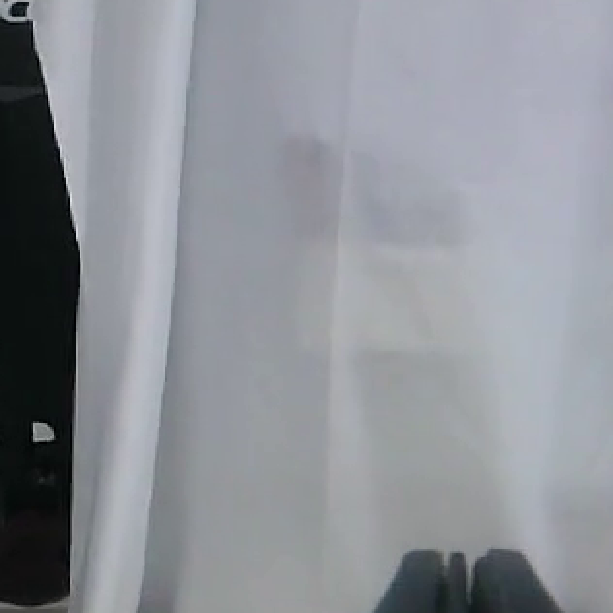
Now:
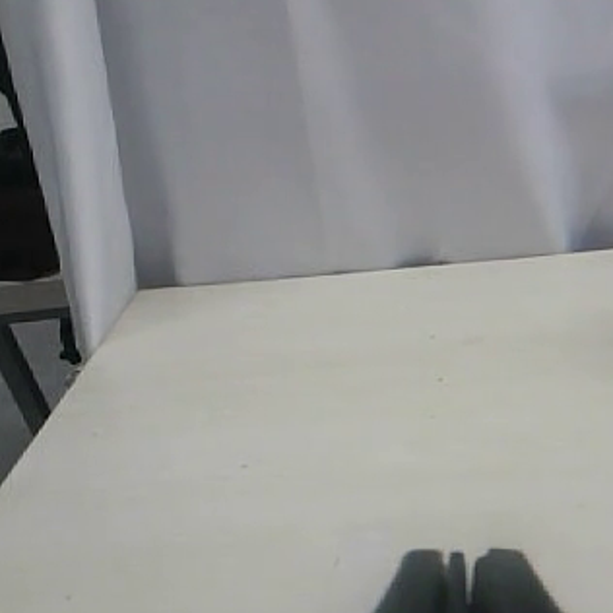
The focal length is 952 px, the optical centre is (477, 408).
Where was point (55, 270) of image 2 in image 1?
[61, 600]
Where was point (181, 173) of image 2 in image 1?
[203, 530]
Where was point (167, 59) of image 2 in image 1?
[214, 434]
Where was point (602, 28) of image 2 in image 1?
[596, 454]
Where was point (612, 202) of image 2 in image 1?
[594, 602]
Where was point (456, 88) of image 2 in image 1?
[464, 487]
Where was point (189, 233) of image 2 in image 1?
[197, 584]
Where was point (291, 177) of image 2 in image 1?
[303, 545]
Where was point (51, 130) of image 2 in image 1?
[96, 486]
